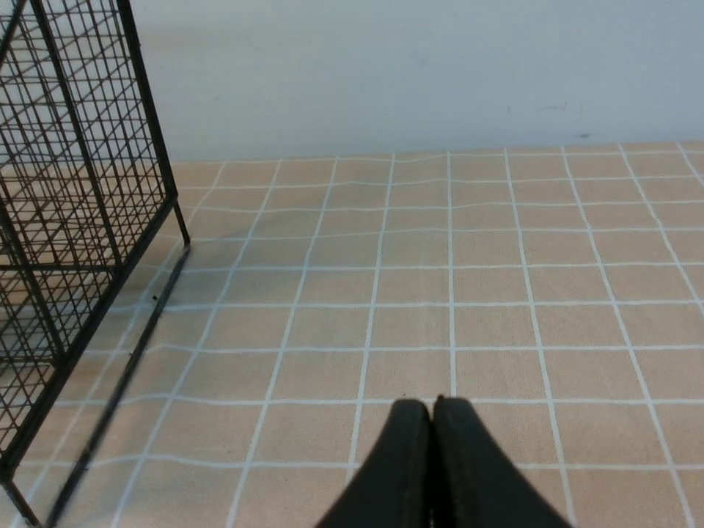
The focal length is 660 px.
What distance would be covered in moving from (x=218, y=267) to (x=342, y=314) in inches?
4.37

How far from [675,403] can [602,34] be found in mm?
328

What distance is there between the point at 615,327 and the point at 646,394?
0.05 metres

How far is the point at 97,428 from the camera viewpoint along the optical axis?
0.36 metres

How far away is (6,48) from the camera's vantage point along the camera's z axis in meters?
0.30

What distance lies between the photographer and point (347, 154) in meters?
0.61

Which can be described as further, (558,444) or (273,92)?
(273,92)

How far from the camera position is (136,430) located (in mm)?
355

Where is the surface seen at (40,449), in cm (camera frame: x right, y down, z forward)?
(-15.8, 9.5, 35.3)

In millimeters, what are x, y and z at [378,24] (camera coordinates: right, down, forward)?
(21, -192, 538)

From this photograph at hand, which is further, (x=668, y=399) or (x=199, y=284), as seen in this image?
(x=199, y=284)

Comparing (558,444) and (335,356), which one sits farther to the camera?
(335,356)

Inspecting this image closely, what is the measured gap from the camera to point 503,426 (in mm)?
323

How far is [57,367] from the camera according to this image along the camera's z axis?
13.20 inches

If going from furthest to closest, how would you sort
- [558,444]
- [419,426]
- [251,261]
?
1. [251,261]
2. [558,444]
3. [419,426]

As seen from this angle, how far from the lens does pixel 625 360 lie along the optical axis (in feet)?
1.15

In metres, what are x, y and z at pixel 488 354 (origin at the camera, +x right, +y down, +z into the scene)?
(0.077, 0.051, 0.368)

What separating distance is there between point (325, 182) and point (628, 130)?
26.9 centimetres

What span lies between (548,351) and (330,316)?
13.4 centimetres

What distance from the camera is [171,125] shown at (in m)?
0.61

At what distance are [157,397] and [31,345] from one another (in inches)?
4.14

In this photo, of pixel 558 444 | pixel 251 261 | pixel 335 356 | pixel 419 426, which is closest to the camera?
pixel 419 426

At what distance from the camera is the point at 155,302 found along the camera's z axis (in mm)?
449
